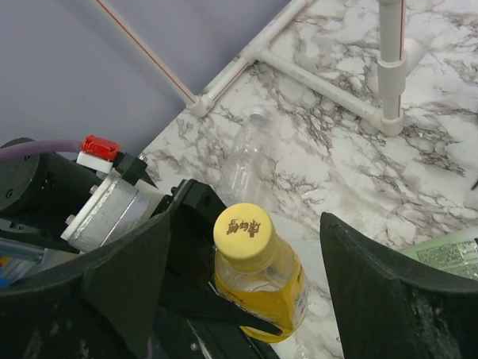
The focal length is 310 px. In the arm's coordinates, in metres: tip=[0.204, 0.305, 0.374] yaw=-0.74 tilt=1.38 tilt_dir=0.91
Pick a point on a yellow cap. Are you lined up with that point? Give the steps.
Yellow cap: pixel (243, 231)
Spot straight below the gripper: (245, 222)
Error right in the picture ≈ -0.001 m
Error up in the picture ≈ -0.005 m
Picture right, in the arm's axes = (cos(yaw), sin(yaw)) = (cos(-0.74), sin(-0.74)) = (0.738, -0.674)
Picture up, in the arm's axes = (-sin(yaw), cos(yaw)) = (0.674, 0.738)
Move = error right × picture right + error up × picture up = -0.001 × (0.738, -0.674) + (-0.005) × (0.674, 0.738) = (-0.004, -0.003) m
Target = tip + move = (0.204, 0.305) + (-0.004, -0.003) = (0.200, 0.302) m
Length of the move = √((-0.004)² + (-0.003)²) = 0.005 m
Lined up (within 0.02 m)? 0.005 < 0.02, so yes
